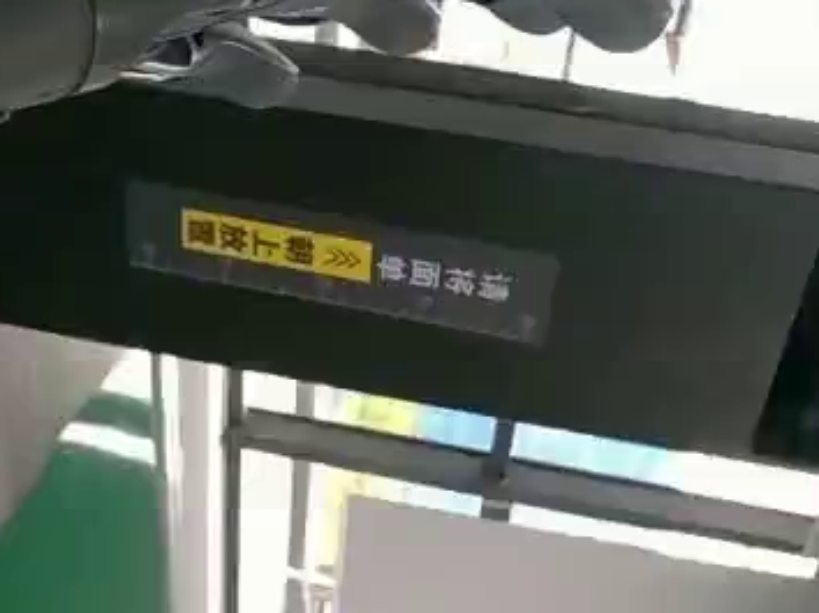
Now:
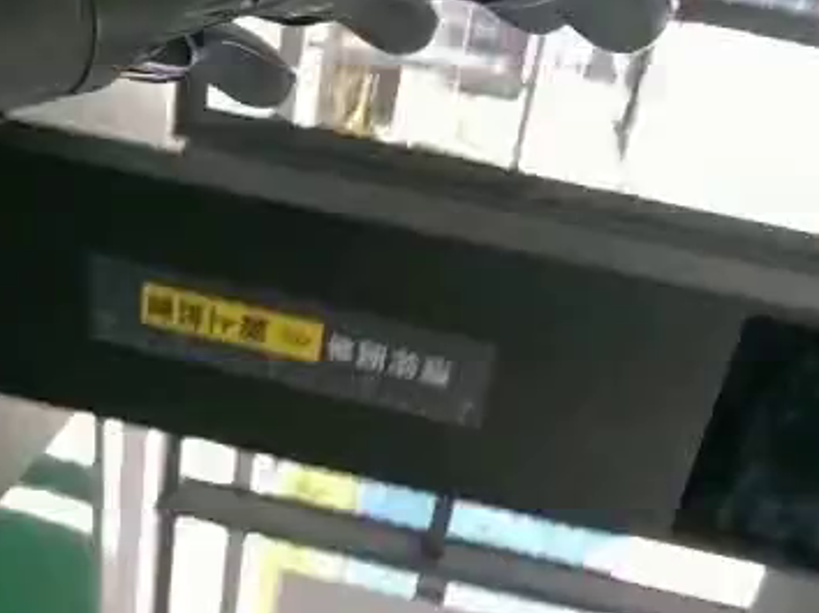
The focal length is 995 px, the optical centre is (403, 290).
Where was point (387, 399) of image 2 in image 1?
[443, 318]
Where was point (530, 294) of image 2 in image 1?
[593, 200]
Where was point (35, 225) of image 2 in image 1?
[67, 153]
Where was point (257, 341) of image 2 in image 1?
[305, 264]
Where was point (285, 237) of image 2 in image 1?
[328, 151]
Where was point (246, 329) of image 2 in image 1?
[292, 252]
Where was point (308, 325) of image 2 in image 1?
[357, 244]
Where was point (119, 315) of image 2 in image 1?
[159, 243]
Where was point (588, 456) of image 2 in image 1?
[660, 371]
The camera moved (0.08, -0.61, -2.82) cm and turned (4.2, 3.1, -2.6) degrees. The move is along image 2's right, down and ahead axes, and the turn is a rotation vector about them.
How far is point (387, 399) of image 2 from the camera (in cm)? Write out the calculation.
Same point in image 1: (443, 318)
Lens distortion: small
Without the rotation = (443, 318) rotated by (-4.2, -3.1, 2.6) degrees = (386, 392)
Shift in y = 392 − 399 = -7 px, too small to triangulate
Estimated depth ≈ 50.5 cm
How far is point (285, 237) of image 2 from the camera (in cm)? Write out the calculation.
Same point in image 1: (328, 151)
Lens distortion: small
Without the rotation = (328, 151) rotated by (-4.2, -3.1, 2.6) degrees = (279, 220)
Shift in y = 220 − 237 = -17 px
Pixels from centre = 220 − 290 = -70 px
Depth = (focal length × move down − pixels from centre × move ahead) / shift = (995 × (-0.61) − (-70) × (-2.82)) / (-17) = (-606.95 − 197.4) / (-17) = -804.35 / (-17) = 47.3 cm
